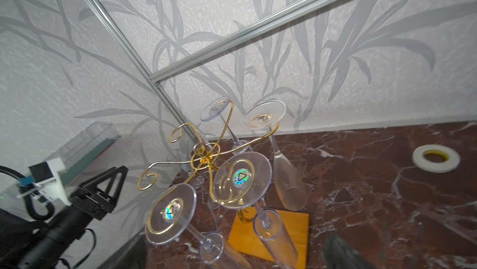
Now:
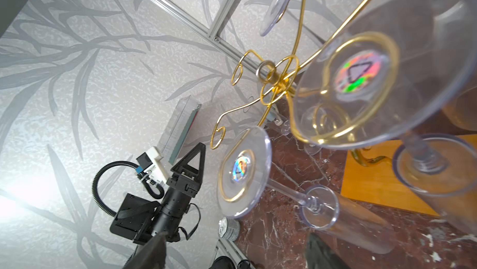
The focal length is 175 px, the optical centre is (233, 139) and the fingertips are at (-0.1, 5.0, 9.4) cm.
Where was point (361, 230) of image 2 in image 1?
out of view
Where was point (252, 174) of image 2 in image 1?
[179, 216]
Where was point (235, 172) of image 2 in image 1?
[166, 212]
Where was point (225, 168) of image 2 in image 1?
[156, 207]
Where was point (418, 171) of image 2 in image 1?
[262, 227]
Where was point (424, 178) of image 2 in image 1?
[263, 230]
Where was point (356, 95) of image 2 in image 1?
[240, 186]
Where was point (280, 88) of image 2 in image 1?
[205, 161]
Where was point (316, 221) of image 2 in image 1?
[208, 257]
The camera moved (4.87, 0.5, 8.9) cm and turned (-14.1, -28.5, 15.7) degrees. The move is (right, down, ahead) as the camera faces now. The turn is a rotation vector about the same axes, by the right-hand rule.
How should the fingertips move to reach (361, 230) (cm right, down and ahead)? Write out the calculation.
Same point in image 1: out of view, so can't triangulate
Estimated depth ≈ 19.4 cm
Right of the camera ≈ 14.3 cm
Down from the camera ≈ 9.4 cm
From the fingertips = (right, down, depth) − fingertips = (14.3, 9.4, 19.4) − (-0.1, 5.0, 9.4) = (14.4, 4.4, 10.0) cm
Would closing now pinch that exact spot? no
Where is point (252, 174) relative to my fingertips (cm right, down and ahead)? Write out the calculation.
Same point in image 1: (179, 216)
Lens distortion: small
With the camera's turn undone = (179, 216) rotated by (14.1, 28.5, -15.7) degrees = (284, 167)
Shift in x = 284 − 252 = 32 px
Pixels from centre = 284 − 233 = 51 px
Depth = (focal length × move right − pixels from centre × move ahead) / shift = (175 × 4.87 − 51 × 8.9) / 32 = (852.25 − 453.9) / 32 = 398.35 / 32 = 12.4 cm
Right of the camera ≈ 1.4 cm
Down from the camera ≈ 2.3 cm
From the fingertips = (right, down, depth) − fingertips = (1.4, 2.3, 12.4) − (-0.1, 5.0, 9.4) = (1.5, -2.7, 3.0) cm
Would closing now pinch that exact spot? no
